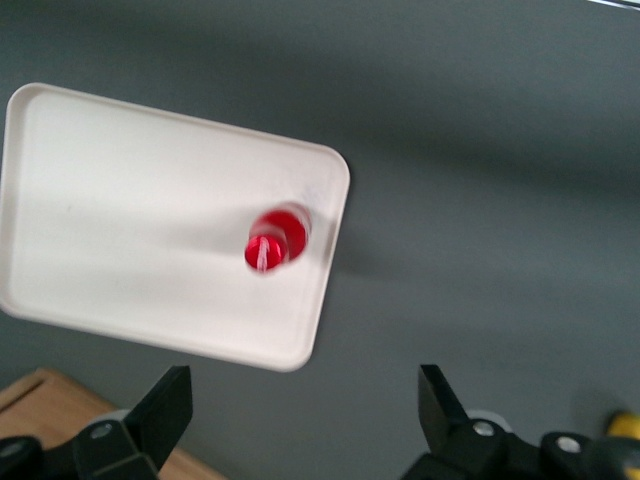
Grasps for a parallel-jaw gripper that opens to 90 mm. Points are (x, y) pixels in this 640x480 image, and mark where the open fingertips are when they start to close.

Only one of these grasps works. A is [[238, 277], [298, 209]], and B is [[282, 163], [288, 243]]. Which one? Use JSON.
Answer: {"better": "A", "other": "finger_hits_object"}

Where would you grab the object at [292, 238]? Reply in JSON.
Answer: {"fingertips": [[256, 194], [288, 289]]}

